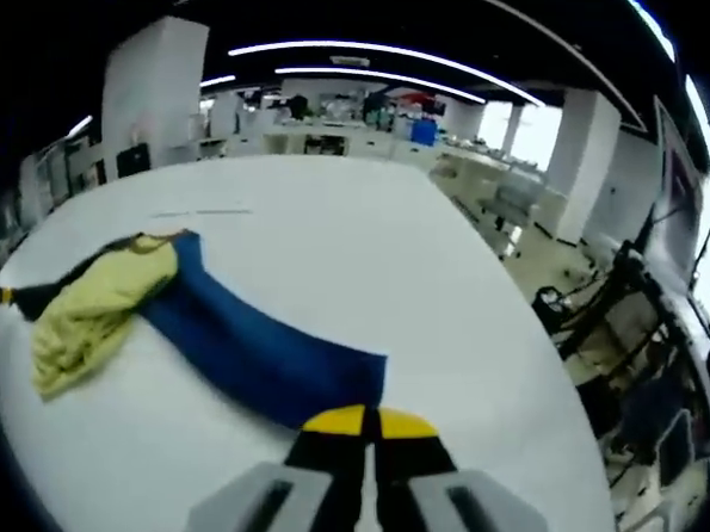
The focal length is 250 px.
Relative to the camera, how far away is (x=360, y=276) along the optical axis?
0.30 metres

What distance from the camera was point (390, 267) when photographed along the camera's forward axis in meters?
0.32

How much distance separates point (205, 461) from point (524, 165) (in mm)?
2915

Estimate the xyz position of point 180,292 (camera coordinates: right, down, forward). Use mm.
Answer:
(-194, 24, 228)

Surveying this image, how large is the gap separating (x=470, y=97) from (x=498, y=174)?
4.61 meters

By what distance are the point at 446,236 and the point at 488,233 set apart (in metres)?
2.53

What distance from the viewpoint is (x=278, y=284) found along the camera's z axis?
275 mm

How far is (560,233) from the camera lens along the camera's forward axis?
9.574 ft

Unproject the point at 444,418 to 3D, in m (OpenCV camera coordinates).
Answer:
(0.069, 0.117, 0.159)

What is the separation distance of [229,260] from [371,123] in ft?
19.73

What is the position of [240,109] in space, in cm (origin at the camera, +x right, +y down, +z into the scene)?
(-115.0, -159.9, 195.6)

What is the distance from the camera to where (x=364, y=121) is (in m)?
5.32

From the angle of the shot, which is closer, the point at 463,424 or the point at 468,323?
the point at 463,424

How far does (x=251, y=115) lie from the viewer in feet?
6.33

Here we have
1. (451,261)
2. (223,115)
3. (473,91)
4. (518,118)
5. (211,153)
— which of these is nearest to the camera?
(451,261)

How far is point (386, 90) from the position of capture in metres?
5.23

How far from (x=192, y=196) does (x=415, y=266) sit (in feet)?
1.82

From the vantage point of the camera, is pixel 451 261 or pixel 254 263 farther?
pixel 451 261

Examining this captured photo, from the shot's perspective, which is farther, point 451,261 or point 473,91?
point 473,91

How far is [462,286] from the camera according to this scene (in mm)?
305

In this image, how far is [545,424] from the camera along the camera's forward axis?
143 millimetres

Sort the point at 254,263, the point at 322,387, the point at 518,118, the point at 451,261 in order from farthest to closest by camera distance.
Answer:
the point at 518,118, the point at 451,261, the point at 254,263, the point at 322,387

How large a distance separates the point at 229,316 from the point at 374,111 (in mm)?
6240
